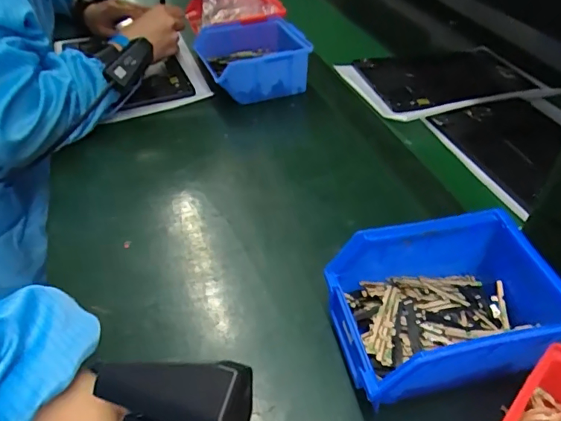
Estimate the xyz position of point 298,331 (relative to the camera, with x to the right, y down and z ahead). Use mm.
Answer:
(14, 95, 363)

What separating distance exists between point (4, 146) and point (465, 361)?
1.491ft

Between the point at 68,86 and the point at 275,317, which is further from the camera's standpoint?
the point at 68,86

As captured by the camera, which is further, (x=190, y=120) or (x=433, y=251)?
(x=190, y=120)

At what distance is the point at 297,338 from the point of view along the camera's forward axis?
358 mm

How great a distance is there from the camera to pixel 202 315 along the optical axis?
366 millimetres

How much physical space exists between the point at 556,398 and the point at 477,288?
101 mm

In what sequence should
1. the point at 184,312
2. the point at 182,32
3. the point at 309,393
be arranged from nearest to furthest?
the point at 309,393
the point at 184,312
the point at 182,32

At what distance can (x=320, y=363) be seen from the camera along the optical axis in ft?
1.124

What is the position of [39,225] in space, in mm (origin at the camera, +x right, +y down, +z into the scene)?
(-323, 19, 620)

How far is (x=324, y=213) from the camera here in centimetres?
45.5

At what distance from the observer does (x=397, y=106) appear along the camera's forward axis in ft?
2.007

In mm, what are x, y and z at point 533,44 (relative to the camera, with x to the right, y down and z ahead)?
(621, -408, 1136)

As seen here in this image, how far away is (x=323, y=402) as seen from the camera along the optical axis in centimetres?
32.1

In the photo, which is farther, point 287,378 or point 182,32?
point 182,32

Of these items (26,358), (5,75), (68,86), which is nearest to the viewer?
(26,358)

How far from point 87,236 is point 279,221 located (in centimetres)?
18.0

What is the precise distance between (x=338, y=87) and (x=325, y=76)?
3.4 cm

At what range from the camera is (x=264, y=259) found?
41.3 centimetres

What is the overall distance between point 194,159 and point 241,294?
23.1 centimetres

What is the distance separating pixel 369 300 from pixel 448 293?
0.064 metres

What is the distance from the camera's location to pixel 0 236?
0.591m

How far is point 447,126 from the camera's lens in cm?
59.0
